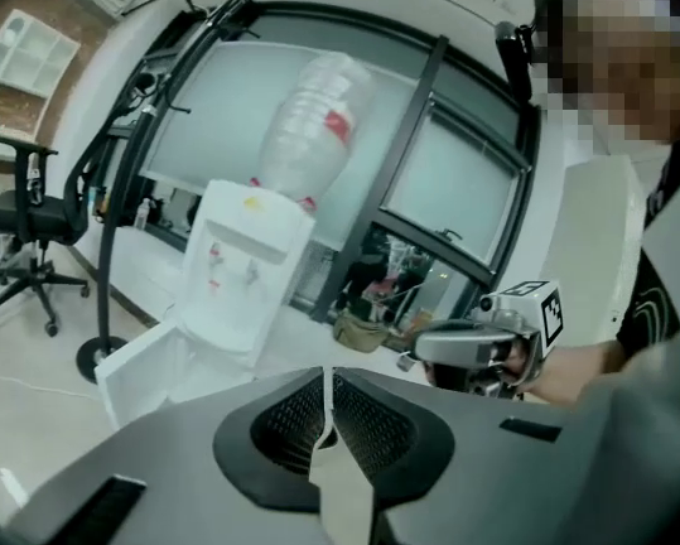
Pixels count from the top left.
distance from camera to the upturned bottle at (309, 126): 41.5 centimetres
spatial distance the upturned bottle at (309, 126) to the spot at pixel (466, 300): 136.8 centimetres
range the spot at pixel (197, 162) to the spot at pixel (231, 246): 110.2 centimetres
depth of the spot at pixel (343, 334): 90.5 centimetres
